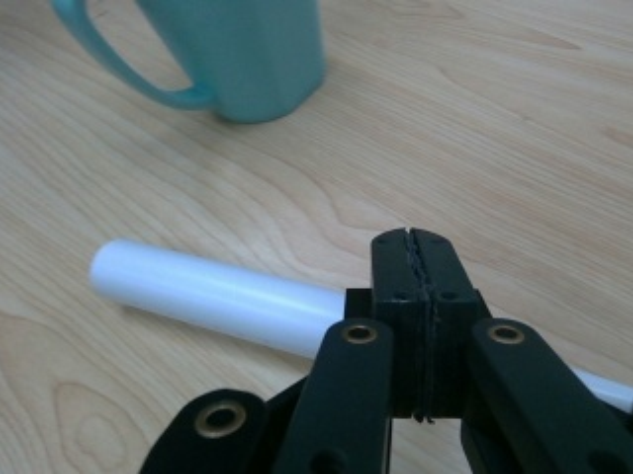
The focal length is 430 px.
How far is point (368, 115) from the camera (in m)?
0.22
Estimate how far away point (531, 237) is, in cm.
17.2
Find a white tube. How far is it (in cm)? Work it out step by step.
Location: (277, 311)
Endpoints: (207, 325), (223, 262)
Apparent size = sqrt((223 - 207)**2 + (325 - 262)**2) = 65 px
Real size ~ 2.4 cm
Distance = focal length * real size / apparent size = 430 * 2.4 / 65 = 15.9 cm
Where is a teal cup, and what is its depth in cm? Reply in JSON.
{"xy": [244, 44], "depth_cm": 19.2}
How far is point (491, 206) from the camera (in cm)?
18.3
